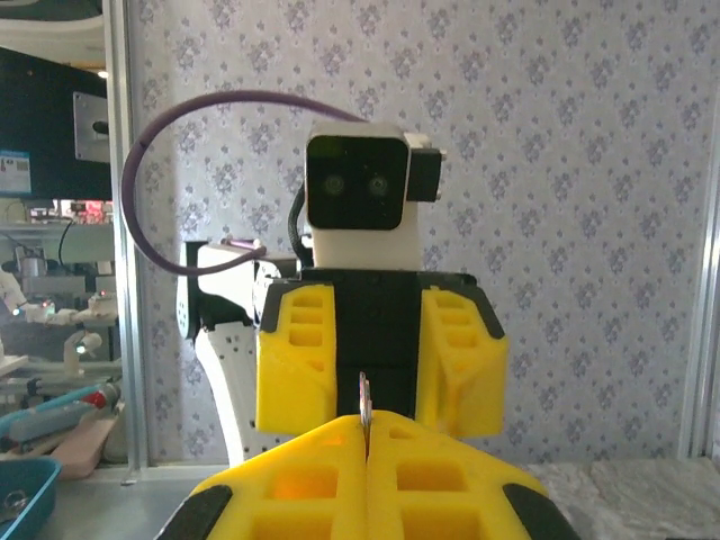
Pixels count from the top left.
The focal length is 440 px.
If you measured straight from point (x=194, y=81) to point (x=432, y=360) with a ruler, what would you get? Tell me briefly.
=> Estimated: 0.70m.
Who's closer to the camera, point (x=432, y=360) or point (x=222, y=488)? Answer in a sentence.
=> Pretty sure it's point (x=222, y=488).
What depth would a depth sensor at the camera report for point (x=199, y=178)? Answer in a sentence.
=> Point (x=199, y=178) sits about 0.71m away.
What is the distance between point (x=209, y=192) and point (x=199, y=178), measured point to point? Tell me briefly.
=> Best guess: 0.03m.
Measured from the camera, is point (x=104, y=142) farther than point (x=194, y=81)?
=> yes
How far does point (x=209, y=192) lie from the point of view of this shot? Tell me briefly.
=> Around 0.72m.
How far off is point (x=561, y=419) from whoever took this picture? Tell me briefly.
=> Estimated at 0.82m.
